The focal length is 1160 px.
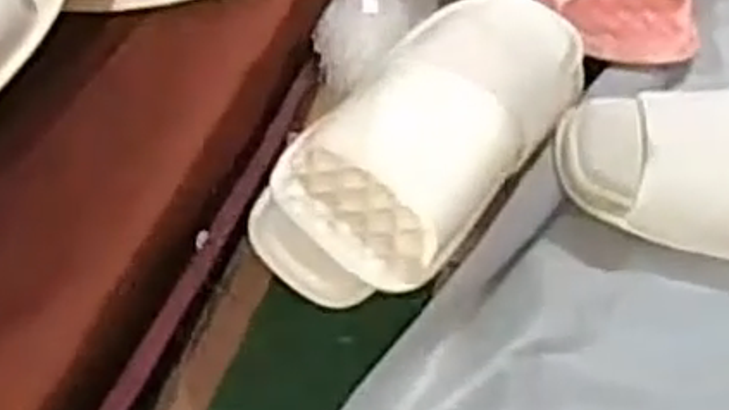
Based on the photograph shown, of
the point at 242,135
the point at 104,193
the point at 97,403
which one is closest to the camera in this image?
the point at 97,403

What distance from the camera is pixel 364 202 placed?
593mm

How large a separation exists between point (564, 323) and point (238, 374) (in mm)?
166

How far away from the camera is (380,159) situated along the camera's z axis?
0.571 metres

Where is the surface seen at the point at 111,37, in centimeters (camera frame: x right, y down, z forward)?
(-12.6, -8.4, 58.5)

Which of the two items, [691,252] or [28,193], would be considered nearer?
[28,193]

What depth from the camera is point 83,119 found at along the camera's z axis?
54.7cm

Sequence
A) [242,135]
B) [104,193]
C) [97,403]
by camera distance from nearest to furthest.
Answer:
1. [97,403]
2. [104,193]
3. [242,135]

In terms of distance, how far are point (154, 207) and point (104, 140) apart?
0.042 m

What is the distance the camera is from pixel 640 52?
0.724 m

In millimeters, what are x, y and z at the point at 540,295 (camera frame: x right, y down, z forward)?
(92, 47, 603)

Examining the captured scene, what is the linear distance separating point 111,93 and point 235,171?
71 millimetres

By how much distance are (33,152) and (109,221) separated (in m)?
0.047

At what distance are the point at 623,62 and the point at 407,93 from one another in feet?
0.649

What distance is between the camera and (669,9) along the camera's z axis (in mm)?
743

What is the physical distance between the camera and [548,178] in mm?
635

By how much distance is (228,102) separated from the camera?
1.882 ft

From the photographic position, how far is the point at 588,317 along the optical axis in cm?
59.6

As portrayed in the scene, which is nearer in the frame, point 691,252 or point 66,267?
point 66,267

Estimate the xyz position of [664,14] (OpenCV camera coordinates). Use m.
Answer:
(0.196, -0.124, 0.742)

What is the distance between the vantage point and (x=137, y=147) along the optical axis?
0.546m

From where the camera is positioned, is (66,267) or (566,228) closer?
(66,267)

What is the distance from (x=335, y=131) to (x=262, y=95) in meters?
0.046
